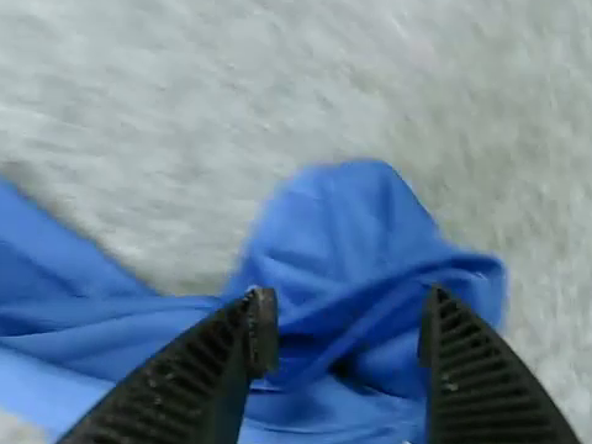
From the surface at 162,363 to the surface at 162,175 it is 13.1 centimetres.
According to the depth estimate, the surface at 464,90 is 23.5 centimetres from the camera.
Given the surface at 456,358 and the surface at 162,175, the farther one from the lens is the surface at 162,175.
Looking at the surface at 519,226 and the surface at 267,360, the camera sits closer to the surface at 267,360.
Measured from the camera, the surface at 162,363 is 10.1 centimetres away.
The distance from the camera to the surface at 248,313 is 11.8 centimetres.
